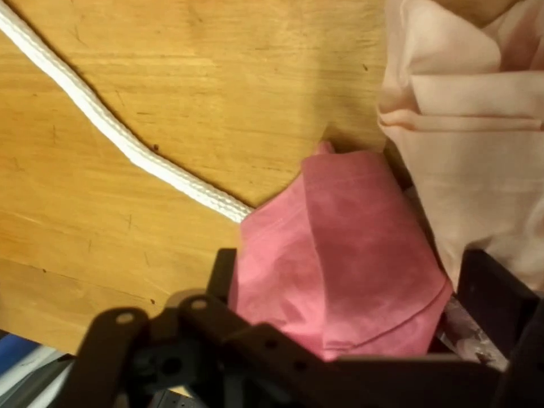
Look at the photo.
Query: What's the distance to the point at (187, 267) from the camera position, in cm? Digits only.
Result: 34.2
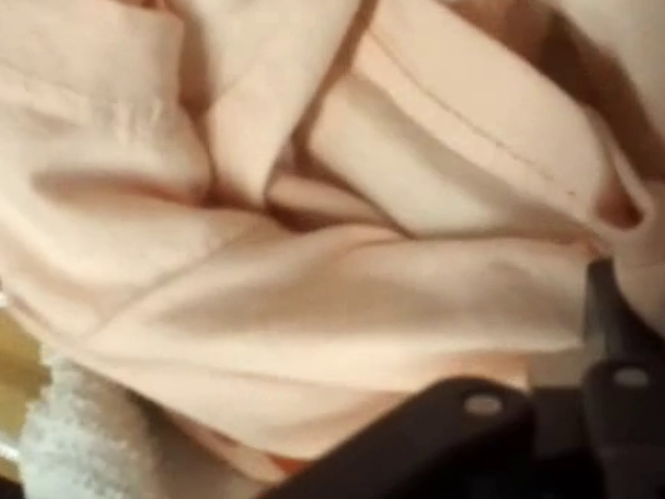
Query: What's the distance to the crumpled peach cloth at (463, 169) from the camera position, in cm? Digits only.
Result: 17.5
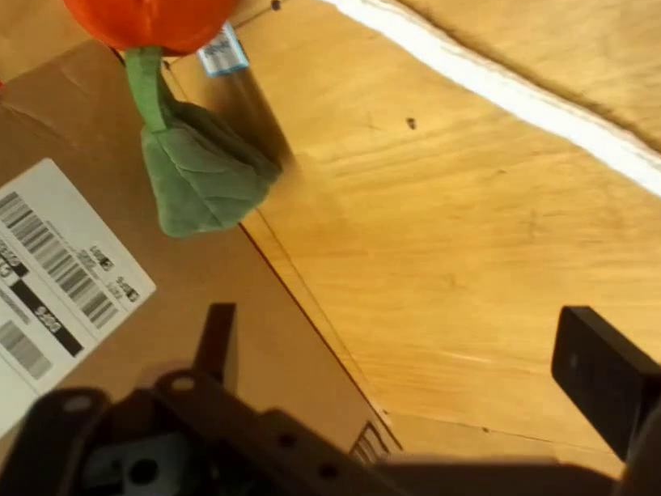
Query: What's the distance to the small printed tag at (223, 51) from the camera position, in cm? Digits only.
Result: 32.0
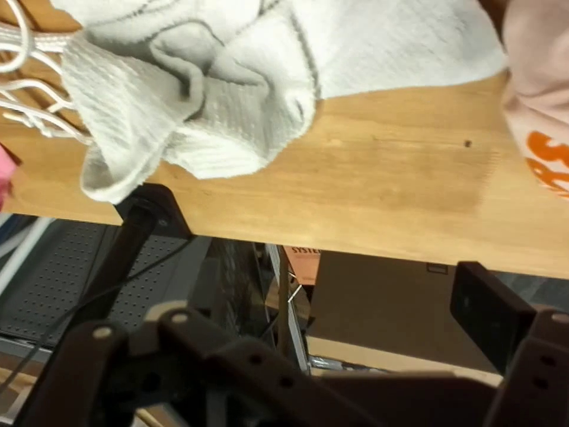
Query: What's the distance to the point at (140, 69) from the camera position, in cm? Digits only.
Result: 24.7
